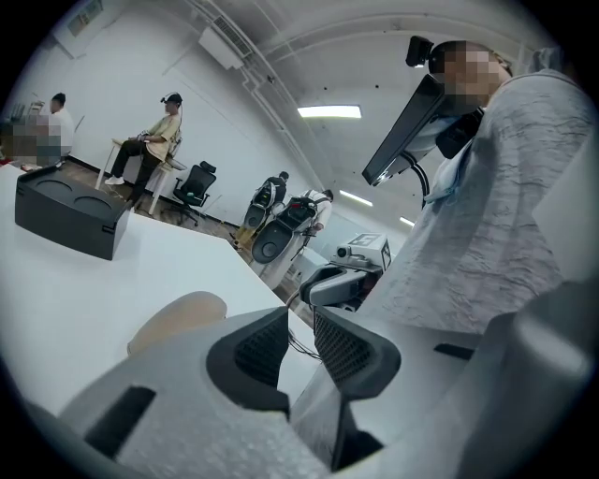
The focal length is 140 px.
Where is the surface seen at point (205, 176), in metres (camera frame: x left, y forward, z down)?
(1.831, 2.293, -1.193)

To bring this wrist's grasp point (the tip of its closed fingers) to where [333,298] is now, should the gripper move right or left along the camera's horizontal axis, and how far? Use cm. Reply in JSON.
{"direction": "right", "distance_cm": 3.2}

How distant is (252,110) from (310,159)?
1978 mm

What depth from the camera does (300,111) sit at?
2.025 metres

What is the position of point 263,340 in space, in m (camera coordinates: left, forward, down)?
(0.024, 0.078, 0.066)

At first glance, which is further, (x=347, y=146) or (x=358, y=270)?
(x=347, y=146)

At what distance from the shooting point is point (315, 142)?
326.1 cm

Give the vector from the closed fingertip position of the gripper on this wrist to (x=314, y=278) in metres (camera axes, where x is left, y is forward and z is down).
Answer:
(-0.010, 0.074, 0.001)

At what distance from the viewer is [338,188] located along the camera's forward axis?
518.5 centimetres

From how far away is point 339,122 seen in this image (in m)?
2.538

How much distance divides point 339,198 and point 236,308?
536.7cm

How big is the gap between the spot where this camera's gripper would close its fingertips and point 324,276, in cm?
9.5

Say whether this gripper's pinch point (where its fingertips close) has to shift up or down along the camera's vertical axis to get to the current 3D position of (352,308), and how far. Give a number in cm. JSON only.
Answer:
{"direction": "down", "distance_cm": 4.7}

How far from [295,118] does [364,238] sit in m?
3.652

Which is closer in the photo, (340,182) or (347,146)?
(347,146)

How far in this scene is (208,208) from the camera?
115.08 inches

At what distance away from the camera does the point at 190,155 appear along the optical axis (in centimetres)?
209.0

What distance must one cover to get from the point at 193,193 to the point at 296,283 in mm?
2650

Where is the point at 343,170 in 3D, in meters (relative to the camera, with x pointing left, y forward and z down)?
(-1.368, 4.099, -2.129)

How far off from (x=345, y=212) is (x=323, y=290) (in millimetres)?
5074

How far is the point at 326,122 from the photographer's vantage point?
8.929ft

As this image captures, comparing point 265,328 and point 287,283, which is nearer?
point 265,328

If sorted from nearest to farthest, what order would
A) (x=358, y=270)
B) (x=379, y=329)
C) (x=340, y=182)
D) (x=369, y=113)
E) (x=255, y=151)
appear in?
(x=379, y=329)
(x=358, y=270)
(x=369, y=113)
(x=255, y=151)
(x=340, y=182)

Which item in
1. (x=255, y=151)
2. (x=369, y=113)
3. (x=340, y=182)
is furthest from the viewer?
(x=340, y=182)

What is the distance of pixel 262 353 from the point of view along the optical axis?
76 mm

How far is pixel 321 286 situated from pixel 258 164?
3.746 meters

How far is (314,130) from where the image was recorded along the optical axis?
3159mm
